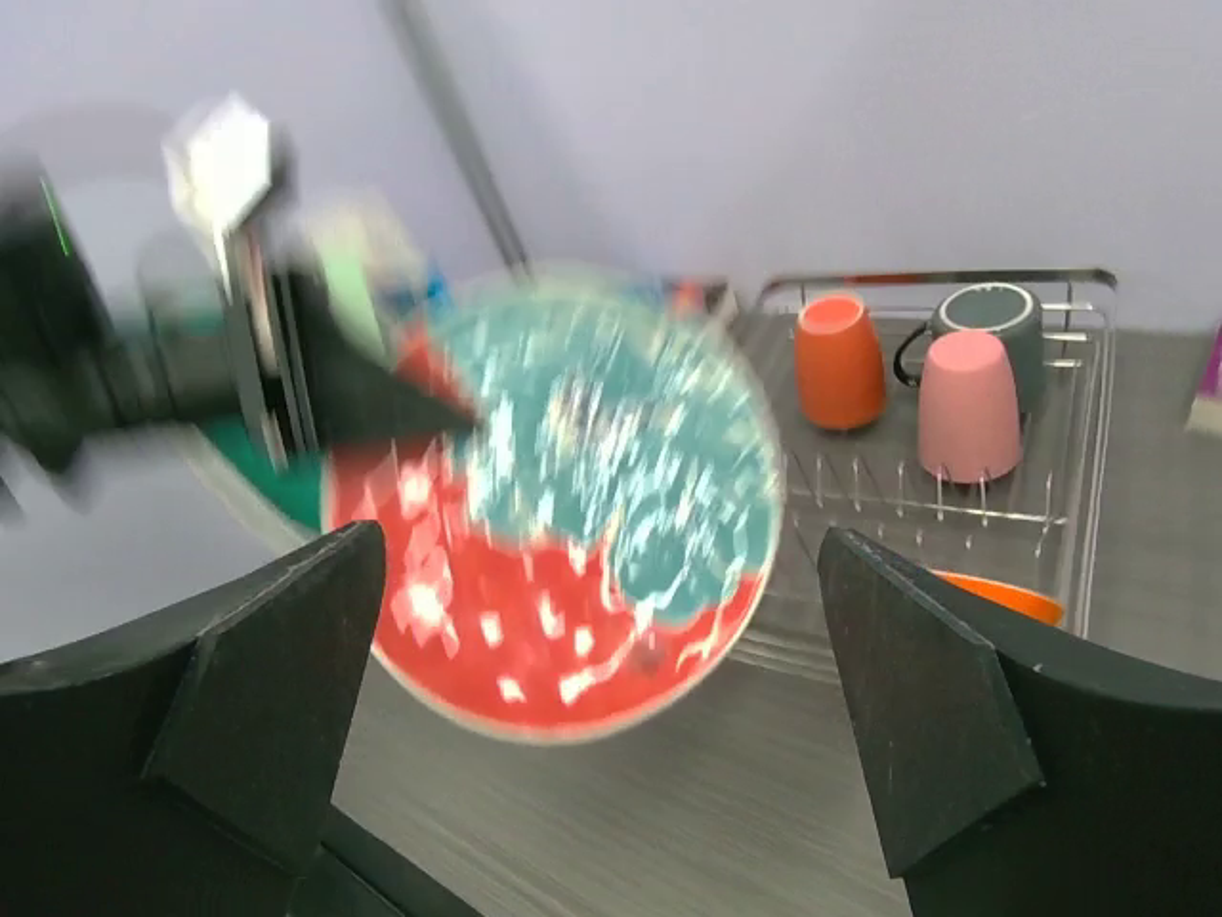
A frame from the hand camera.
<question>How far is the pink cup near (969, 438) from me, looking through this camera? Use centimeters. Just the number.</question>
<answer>57.7</answer>
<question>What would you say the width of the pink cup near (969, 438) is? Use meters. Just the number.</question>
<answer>0.072</answer>
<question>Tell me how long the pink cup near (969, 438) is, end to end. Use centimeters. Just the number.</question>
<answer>12.2</answer>
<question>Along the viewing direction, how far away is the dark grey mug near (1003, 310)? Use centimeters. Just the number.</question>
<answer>60.5</answer>
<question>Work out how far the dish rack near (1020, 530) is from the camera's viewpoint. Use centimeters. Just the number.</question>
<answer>58.6</answer>
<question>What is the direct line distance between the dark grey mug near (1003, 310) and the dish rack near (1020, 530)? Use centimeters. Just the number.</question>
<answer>17.8</answer>
